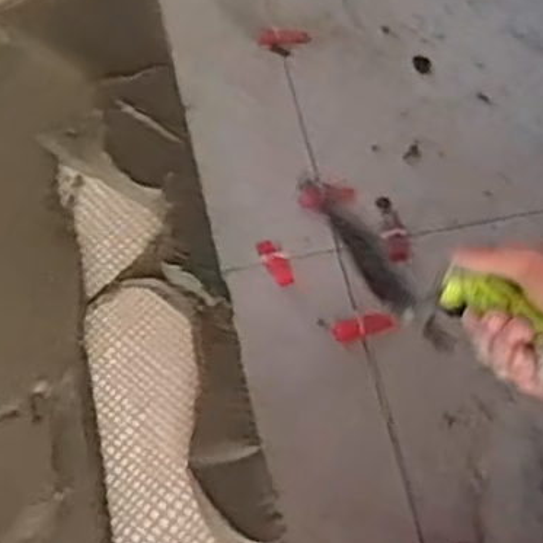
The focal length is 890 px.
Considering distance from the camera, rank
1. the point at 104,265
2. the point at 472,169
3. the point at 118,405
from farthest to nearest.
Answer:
the point at 472,169 → the point at 104,265 → the point at 118,405

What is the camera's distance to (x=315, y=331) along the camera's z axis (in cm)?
100.5

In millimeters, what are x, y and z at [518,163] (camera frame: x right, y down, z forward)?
(326, -142, 1153)

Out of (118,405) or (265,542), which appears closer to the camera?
(265,542)

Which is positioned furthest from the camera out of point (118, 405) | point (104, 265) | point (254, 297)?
point (254, 297)

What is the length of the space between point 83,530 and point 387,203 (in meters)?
0.665

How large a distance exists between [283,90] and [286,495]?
58.7 centimetres

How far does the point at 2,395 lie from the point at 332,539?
0.398 metres

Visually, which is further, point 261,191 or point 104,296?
point 261,191

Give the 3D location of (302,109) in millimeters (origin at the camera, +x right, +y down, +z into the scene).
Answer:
(42, -222, 1217)

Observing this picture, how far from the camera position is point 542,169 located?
114.5 centimetres

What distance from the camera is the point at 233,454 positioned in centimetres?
56.1

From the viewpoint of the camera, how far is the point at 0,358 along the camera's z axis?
24.04 inches

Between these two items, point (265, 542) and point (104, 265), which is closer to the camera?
point (265, 542)

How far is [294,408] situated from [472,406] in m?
0.191

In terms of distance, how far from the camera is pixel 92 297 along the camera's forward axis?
639mm

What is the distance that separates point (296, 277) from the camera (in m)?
1.061

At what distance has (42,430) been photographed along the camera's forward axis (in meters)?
0.581

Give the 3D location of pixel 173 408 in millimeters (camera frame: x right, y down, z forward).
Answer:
(-63, 88, 588)

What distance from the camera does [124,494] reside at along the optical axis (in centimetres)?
56.1

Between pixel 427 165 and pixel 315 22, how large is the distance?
1.064 feet

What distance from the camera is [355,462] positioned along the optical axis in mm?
922

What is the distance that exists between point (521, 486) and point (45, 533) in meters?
0.535
